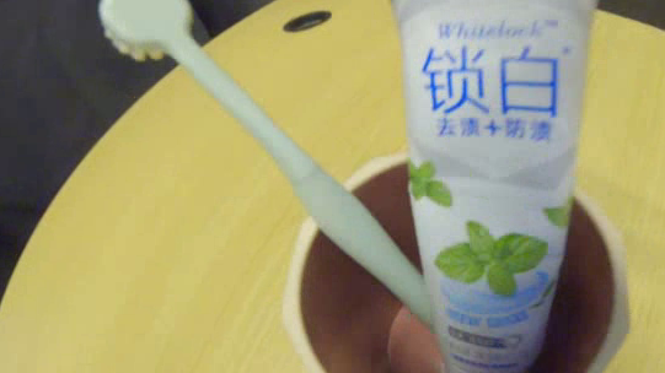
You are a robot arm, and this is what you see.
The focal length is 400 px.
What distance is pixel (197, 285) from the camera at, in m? About 0.206 m
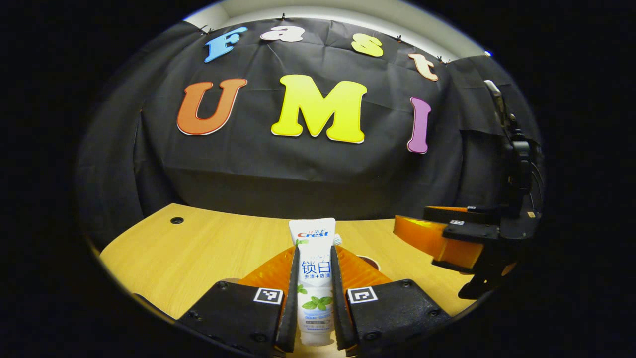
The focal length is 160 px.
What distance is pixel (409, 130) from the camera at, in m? About 0.612 m
